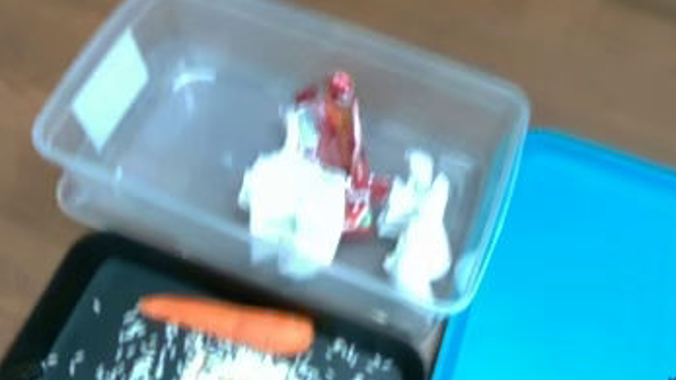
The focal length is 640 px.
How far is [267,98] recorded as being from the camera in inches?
22.48

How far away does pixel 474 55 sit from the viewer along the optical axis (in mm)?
621

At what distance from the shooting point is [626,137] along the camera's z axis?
1.918ft

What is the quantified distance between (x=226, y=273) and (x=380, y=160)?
6.50 inches

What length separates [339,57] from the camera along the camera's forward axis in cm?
50.7

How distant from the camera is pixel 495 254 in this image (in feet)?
1.700

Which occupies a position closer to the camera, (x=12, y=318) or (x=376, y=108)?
(x=12, y=318)

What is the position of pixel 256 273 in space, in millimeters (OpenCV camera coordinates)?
(-61, 63, 484)

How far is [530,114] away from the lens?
23.28 inches

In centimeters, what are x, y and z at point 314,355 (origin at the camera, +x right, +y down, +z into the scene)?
(-1.7, 12.1, 46.6)

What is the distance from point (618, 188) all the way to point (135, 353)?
0.424 metres

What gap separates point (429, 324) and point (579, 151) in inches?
9.14

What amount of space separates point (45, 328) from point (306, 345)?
0.187m

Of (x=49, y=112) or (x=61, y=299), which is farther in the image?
(x=61, y=299)

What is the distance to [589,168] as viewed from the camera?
1.843 ft

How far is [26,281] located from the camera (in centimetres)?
48.8

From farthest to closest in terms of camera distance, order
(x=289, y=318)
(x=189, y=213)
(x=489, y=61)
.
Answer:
1. (x=489, y=61)
2. (x=289, y=318)
3. (x=189, y=213)

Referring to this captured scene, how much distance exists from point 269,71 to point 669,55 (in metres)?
0.411

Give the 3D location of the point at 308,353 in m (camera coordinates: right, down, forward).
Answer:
(-0.021, 0.119, 0.467)

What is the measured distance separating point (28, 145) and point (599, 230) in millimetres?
492

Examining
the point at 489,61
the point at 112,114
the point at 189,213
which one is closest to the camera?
the point at 189,213

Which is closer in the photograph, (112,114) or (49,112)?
(49,112)

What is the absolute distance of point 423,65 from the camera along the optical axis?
0.478 meters
